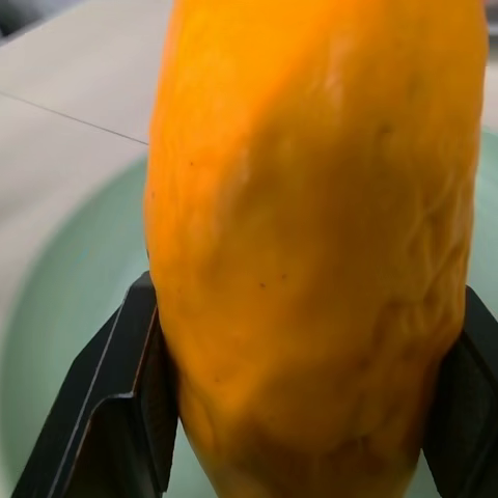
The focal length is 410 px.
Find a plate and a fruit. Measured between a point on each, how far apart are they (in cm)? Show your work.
Plate: at (49, 343), depth ~ 14.4 cm
Fruit: at (312, 250), depth ~ 5.2 cm
Gap across the image ~ 7.9 cm
Depth gap = 14.4 - 5.2 = 9.2 cm
Distance = sqrt(gap across the image**2 + depth gap**2) = sqrt(7.9**2 + 9.2**2) = 12.1 cm
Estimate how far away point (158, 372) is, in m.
0.064
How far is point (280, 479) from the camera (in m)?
0.060
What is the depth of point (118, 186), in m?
0.202
